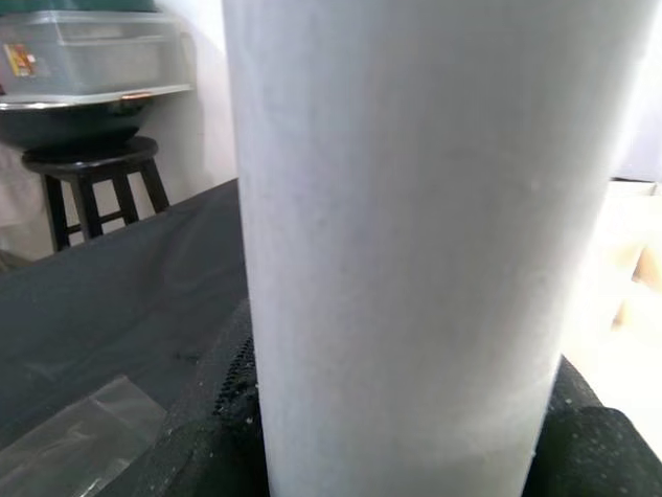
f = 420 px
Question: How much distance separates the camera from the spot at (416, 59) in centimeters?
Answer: 3.8 centimetres

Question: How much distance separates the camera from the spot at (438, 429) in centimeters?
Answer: 5.4 centimetres

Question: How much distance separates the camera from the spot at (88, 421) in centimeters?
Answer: 23.1 centimetres

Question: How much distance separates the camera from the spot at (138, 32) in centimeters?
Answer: 81.8 centimetres

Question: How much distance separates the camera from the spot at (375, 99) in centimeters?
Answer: 3.9 centimetres

